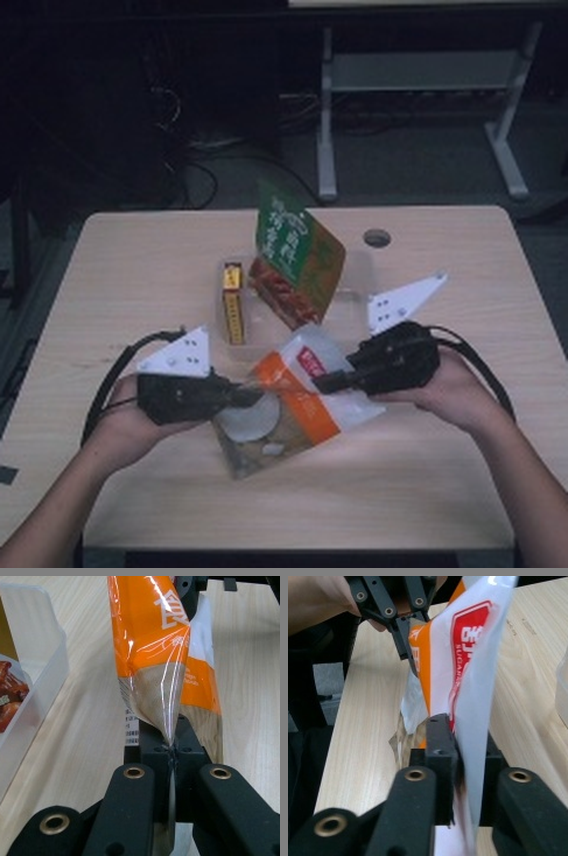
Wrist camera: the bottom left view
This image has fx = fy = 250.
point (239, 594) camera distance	0.419 m
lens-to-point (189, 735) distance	0.099 m
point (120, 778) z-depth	0.071 m
